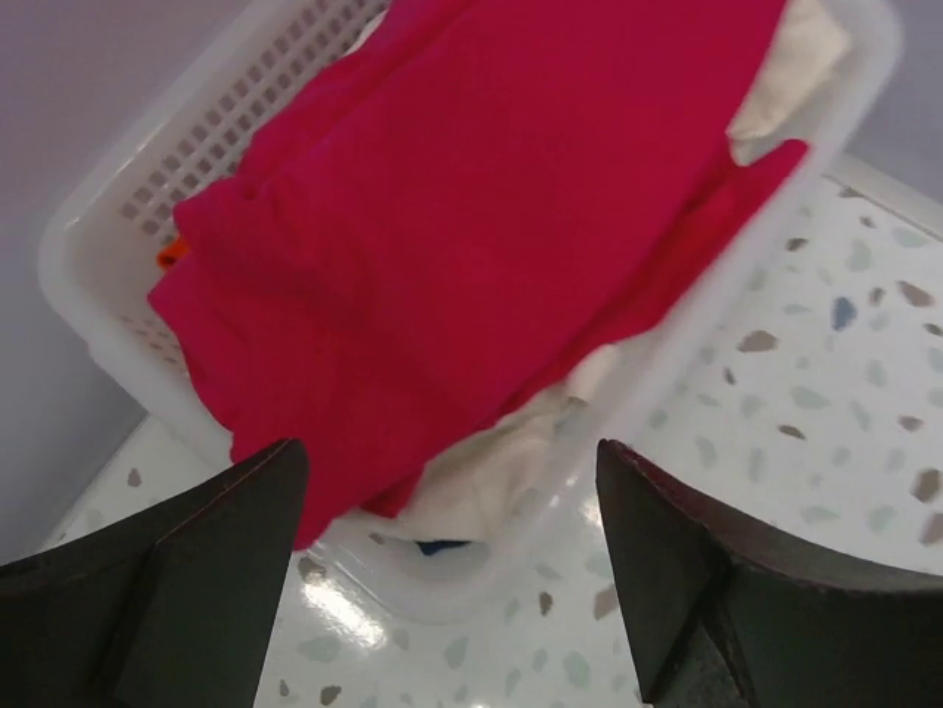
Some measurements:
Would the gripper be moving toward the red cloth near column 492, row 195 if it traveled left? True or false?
False.
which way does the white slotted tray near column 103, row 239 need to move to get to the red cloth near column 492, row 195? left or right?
Right.
